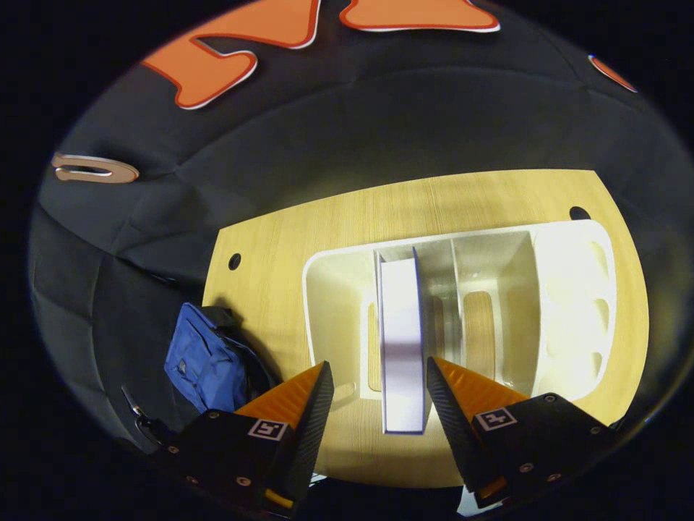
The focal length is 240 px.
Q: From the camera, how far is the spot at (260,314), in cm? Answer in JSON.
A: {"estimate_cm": 51.8}
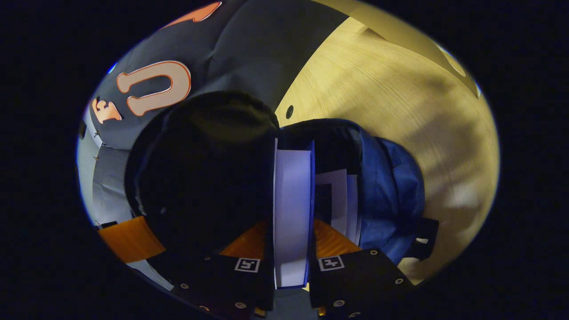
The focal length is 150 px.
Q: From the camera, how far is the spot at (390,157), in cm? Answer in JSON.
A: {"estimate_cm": 14.6}
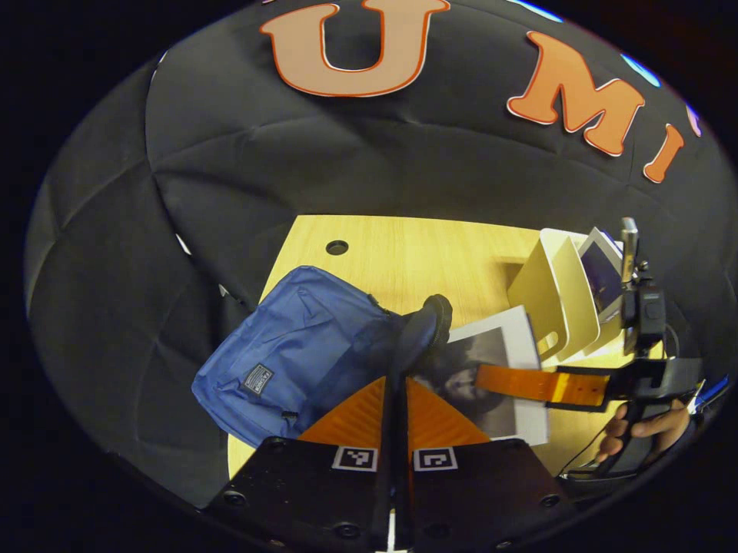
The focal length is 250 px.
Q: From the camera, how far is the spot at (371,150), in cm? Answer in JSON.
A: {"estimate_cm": 50.3}
